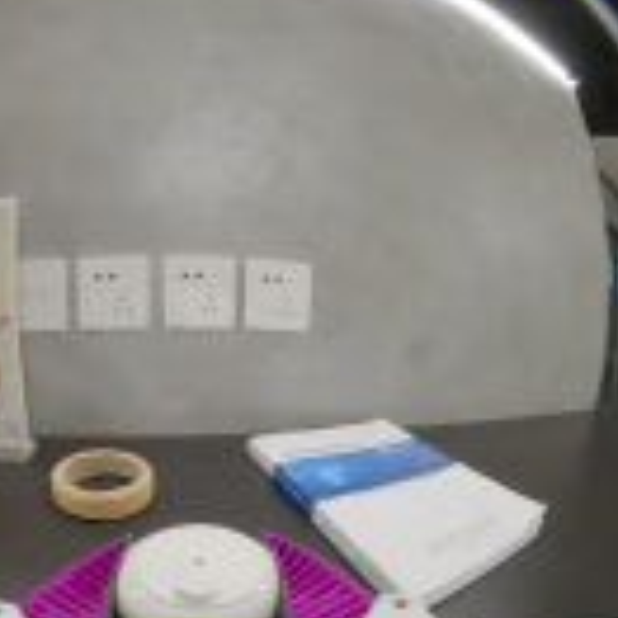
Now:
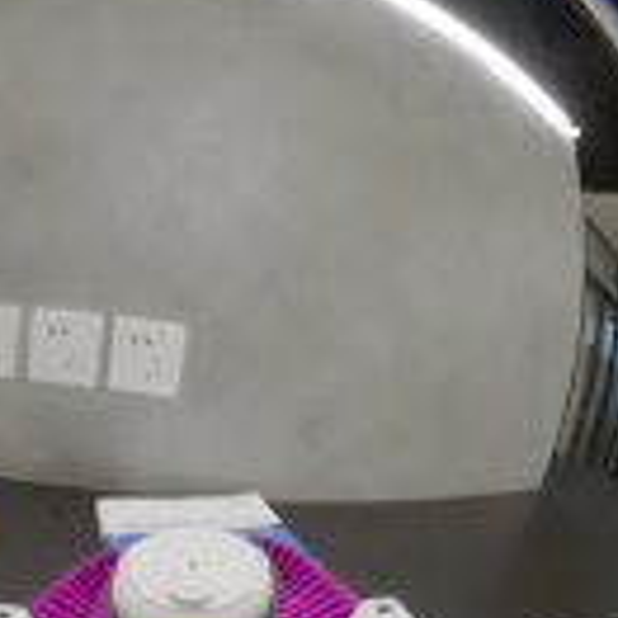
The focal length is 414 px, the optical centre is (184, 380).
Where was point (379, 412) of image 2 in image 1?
[471, 341]
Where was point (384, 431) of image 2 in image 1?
[475, 357]
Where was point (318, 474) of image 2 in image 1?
[432, 397]
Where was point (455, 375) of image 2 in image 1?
[519, 307]
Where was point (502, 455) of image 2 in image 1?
[559, 376]
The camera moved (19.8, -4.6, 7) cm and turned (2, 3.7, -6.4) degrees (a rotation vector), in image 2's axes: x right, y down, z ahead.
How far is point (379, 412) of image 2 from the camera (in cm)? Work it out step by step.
In image 1: (471, 341)
Lens distortion: too large to triangulate
Depth ≈ 62.1 cm
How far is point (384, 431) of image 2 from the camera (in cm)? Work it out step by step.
In image 1: (475, 357)
Lens distortion: too large to triangulate
Depth ≈ 63.0 cm
